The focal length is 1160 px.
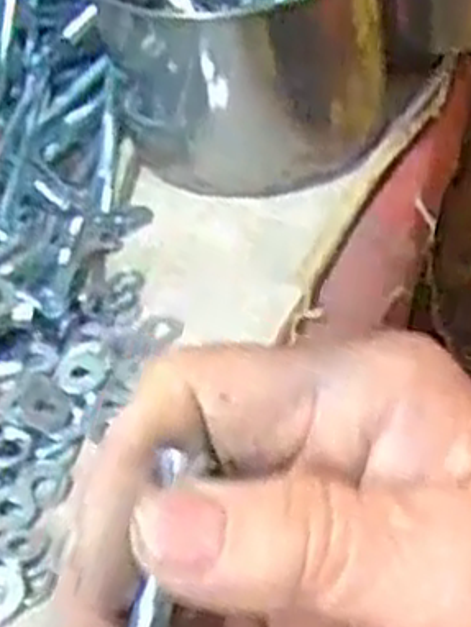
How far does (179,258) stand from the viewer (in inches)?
20.10

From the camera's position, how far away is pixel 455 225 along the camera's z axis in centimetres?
61.5

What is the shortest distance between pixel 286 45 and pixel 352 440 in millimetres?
333

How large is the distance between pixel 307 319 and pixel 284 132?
4.10 inches

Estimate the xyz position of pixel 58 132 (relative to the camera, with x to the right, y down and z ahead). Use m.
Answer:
(-0.083, -0.085, 0.567)

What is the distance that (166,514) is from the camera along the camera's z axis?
0.668ft

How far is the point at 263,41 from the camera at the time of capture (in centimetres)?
51.3

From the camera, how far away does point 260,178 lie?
21.46 inches

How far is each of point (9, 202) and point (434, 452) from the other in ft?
1.22

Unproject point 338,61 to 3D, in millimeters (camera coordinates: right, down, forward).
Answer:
(46, -110, 518)

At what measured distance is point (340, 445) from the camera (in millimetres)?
211

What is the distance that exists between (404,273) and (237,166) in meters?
0.09

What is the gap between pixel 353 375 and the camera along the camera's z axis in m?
0.21

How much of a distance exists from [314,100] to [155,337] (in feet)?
0.44

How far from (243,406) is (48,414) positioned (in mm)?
236

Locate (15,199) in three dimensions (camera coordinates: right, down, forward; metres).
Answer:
(-0.099, -0.051, 0.545)

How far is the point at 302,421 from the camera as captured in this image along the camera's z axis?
21.2 cm

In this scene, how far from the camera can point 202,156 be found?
54.4 cm
